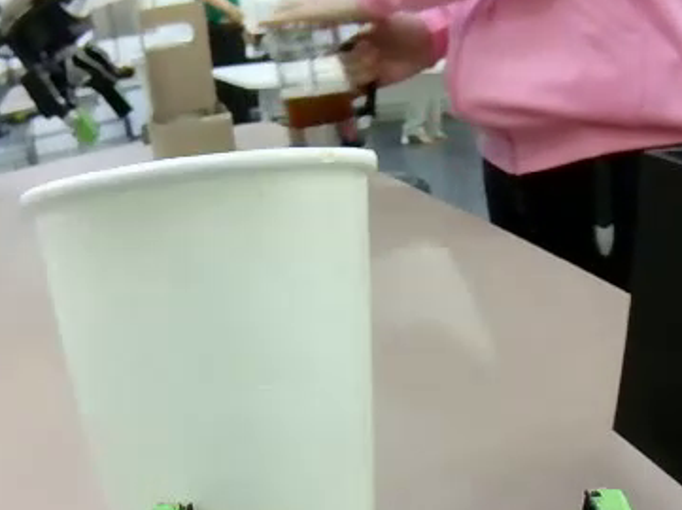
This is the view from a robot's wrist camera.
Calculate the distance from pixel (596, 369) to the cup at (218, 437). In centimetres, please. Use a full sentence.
The 3D distance between pixel (596, 369) and the cup at (218, 437) comes to 29.6 cm.

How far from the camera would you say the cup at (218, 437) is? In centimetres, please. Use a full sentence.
The cup at (218, 437) appears at a camera distance of 13.5 cm.

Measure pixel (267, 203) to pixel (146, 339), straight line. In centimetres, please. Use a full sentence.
The vector from pixel (267, 203) to pixel (146, 339) has a length of 3.6 cm.

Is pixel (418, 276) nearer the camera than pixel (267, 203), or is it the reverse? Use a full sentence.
Between pixel (418, 276) and pixel (267, 203), the one that comes first in depth is pixel (267, 203).

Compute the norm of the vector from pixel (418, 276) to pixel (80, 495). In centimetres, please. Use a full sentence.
The distance separating pixel (418, 276) and pixel (80, 495) is roughly 29.9 cm.

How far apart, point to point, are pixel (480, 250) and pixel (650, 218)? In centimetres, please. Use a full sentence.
The vector from pixel (480, 250) to pixel (650, 218) has a length of 29.2 cm.

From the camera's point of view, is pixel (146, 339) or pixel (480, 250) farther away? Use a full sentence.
Out of pixel (480, 250) and pixel (146, 339), the one further from the camera is pixel (480, 250).

